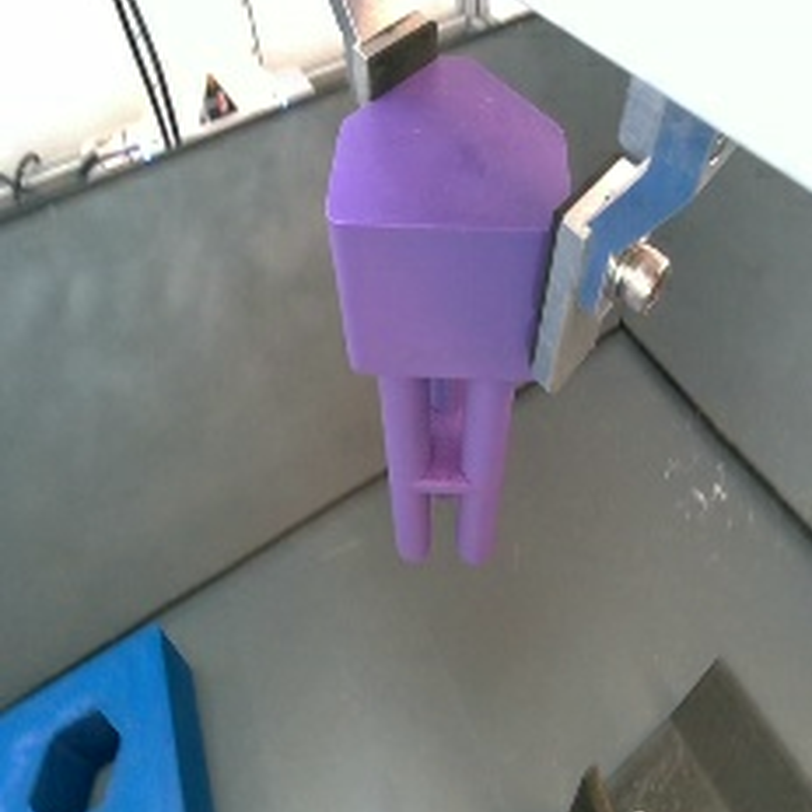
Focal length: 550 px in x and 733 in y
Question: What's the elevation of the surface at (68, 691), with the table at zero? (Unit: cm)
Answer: 4.9 cm.

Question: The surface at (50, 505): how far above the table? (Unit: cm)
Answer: 6.3 cm.

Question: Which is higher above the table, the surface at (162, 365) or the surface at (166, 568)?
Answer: The surface at (162, 365).

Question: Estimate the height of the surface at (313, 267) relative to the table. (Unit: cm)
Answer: 9.8 cm.

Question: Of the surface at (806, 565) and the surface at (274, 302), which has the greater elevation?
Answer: The surface at (274, 302).

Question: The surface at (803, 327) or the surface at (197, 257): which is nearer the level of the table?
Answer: The surface at (803, 327).

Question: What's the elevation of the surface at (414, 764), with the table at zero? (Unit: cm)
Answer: 0.0 cm.

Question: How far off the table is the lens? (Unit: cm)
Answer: 34.3 cm.

